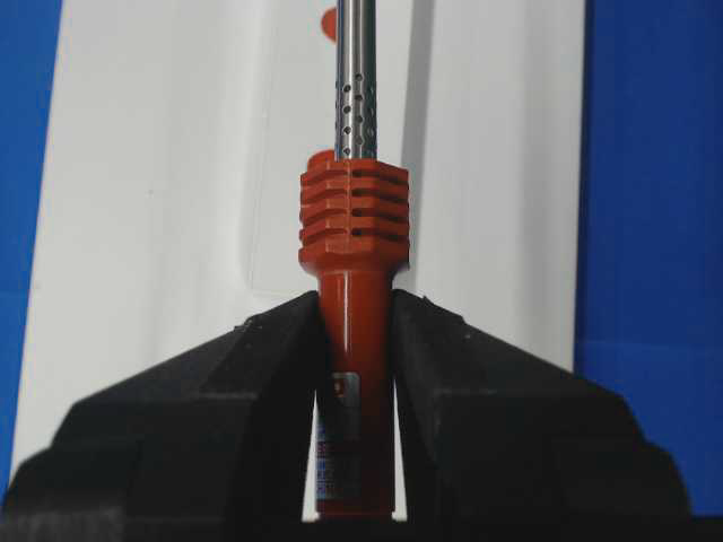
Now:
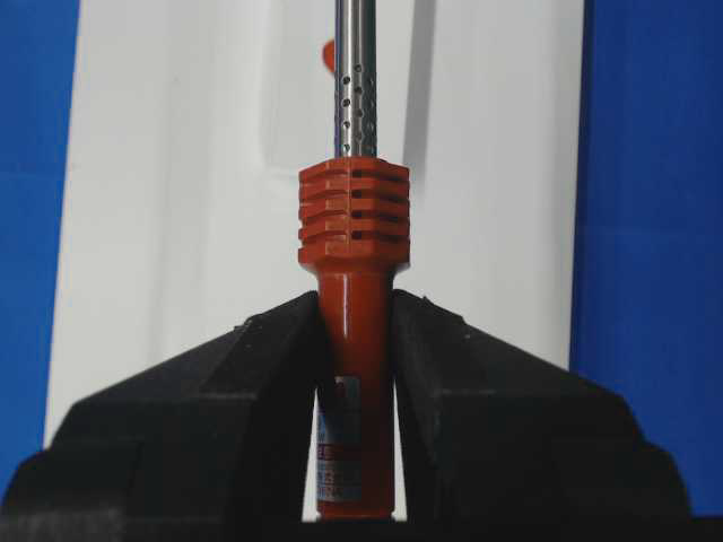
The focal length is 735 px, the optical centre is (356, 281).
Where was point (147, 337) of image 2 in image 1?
hidden
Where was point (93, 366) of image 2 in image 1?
hidden
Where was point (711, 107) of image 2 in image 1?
[714, 214]
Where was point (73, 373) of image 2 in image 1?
hidden
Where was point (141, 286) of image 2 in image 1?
hidden
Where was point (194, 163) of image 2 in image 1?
[170, 277]
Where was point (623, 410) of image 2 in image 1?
on the gripper
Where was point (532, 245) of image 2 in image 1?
hidden
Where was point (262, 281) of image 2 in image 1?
hidden
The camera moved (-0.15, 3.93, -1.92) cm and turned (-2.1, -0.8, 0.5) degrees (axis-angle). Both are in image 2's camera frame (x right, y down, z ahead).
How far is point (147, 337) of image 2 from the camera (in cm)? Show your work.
Same point in image 1: hidden, so can't triangulate
Estimated depth ≈ 31.3 cm
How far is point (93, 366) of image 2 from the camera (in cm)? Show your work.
Same point in image 1: hidden, so can't triangulate
Estimated depth ≈ 30.9 cm
